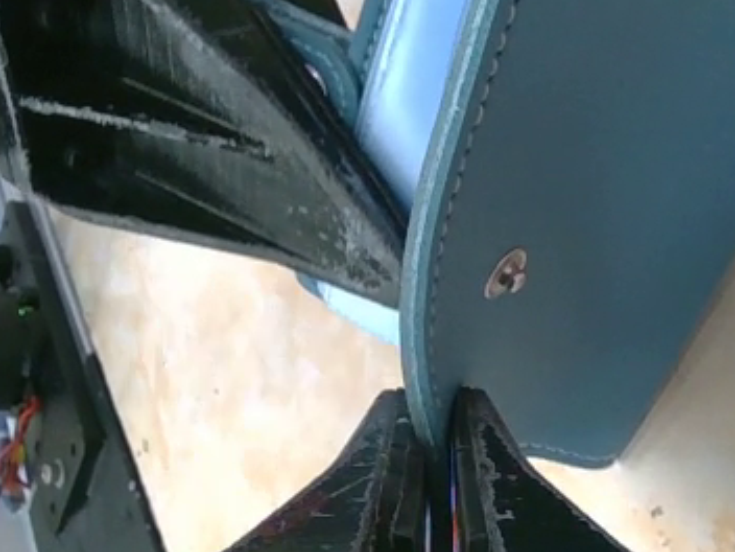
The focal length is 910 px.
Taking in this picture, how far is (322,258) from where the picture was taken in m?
0.166

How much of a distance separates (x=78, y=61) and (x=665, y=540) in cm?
14.5

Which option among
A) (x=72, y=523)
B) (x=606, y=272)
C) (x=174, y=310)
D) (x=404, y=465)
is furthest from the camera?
(x=72, y=523)

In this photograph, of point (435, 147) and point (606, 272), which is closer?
point (435, 147)

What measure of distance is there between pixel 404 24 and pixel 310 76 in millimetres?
21

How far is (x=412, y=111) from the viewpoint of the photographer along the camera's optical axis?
0.496 feet

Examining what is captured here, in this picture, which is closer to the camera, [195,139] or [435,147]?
[435,147]

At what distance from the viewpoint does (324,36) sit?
16.0cm

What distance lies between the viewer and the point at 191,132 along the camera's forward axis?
0.164 metres

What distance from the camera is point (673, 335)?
15.9 cm

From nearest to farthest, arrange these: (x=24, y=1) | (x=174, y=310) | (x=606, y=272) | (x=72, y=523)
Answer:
(x=606, y=272), (x=24, y=1), (x=174, y=310), (x=72, y=523)

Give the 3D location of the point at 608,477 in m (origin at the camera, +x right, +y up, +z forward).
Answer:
(0.051, -0.042, 0.184)

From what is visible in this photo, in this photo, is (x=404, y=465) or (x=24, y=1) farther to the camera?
(x=24, y=1)

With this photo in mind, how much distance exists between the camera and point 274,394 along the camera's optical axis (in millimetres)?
303

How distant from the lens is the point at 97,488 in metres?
0.431

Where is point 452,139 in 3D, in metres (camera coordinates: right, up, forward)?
(0.011, 0.017, 0.115)

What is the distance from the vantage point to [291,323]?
296mm

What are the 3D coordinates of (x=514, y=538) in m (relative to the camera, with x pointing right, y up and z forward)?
(0.014, -0.025, 0.085)

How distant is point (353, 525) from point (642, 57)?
0.073 m

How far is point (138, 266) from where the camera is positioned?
1.344 feet

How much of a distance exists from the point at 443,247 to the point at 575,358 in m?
0.041

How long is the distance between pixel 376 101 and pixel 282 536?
87mm
